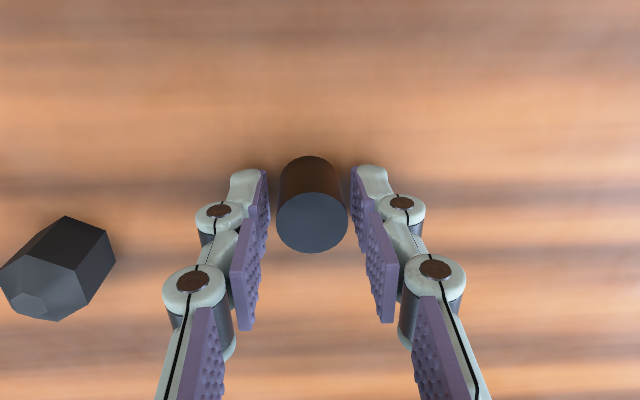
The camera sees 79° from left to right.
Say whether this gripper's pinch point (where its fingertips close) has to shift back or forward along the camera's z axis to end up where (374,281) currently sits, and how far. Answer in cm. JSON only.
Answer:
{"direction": "back", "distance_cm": 2.4}

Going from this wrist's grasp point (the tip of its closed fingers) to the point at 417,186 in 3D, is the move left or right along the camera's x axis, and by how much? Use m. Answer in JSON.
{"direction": "right", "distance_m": 0.043}

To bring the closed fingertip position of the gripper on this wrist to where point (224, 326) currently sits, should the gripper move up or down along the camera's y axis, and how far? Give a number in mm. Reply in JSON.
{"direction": "down", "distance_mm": 26}

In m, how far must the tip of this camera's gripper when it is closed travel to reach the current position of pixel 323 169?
0.018

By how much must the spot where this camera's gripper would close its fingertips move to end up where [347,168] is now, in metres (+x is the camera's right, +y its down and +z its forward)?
(0.014, -0.019, 0.013)

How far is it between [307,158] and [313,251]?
0.118 ft

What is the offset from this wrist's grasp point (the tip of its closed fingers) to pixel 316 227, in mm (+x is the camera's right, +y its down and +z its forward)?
(2, 3, -11)

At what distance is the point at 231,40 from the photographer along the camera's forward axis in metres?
0.128

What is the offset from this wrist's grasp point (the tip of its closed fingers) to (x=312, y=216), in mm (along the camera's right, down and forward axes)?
(1, -1, -13)

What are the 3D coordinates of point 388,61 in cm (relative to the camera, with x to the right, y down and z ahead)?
(2.4, -4.8, 13.4)

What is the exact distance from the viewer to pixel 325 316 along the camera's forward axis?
0.625 feet

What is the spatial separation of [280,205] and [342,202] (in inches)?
0.80

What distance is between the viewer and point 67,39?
4.92 inches

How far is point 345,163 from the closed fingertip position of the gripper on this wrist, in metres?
0.027

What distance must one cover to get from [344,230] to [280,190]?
2.7 centimetres

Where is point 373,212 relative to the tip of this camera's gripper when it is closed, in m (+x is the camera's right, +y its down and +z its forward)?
(0.021, -0.002, -0.011)

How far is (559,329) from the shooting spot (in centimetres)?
20.4

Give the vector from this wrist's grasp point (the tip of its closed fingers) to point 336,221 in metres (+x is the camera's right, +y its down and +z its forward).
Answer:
(0.009, 0.001, -0.012)

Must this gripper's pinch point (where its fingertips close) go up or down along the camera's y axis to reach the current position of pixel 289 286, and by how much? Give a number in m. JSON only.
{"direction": "down", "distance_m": 0.034}

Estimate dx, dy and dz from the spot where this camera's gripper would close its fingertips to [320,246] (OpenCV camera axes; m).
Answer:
(0.003, 0.010, -0.007)
